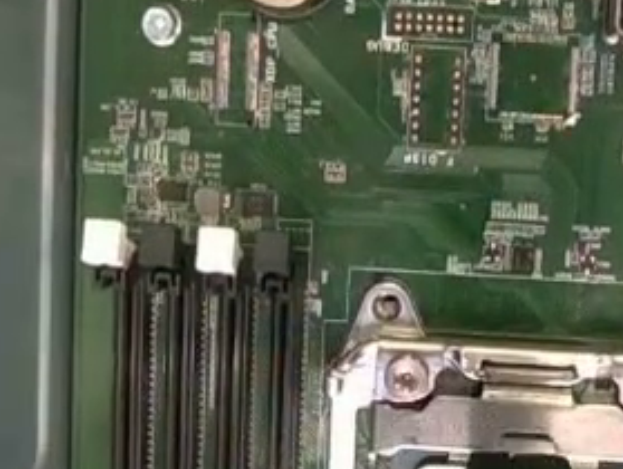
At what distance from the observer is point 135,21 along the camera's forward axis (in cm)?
17.8

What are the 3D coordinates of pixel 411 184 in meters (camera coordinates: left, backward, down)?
(-0.020, -0.173, -0.010)

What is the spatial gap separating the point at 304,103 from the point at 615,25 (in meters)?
0.061

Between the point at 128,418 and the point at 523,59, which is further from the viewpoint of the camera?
the point at 128,418

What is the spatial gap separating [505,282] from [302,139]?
0.049 m

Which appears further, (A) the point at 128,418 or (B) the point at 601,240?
(A) the point at 128,418

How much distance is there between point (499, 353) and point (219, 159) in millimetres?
66

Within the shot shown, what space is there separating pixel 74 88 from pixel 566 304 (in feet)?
0.347

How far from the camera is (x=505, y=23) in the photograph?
0.164 metres

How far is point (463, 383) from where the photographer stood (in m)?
0.171

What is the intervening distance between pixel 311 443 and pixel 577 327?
0.058 m

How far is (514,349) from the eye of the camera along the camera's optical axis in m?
0.169

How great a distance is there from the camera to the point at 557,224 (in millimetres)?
168

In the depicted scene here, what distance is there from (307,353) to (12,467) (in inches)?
2.24

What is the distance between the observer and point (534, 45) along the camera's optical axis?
0.164 m

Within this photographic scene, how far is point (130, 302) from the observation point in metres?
0.183

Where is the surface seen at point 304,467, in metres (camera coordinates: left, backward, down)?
(0.001, -0.184, 0.046)

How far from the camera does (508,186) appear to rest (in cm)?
16.9

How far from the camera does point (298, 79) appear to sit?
0.174 meters

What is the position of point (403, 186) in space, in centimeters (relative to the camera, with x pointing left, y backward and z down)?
(-1.8, -17.3, -0.9)
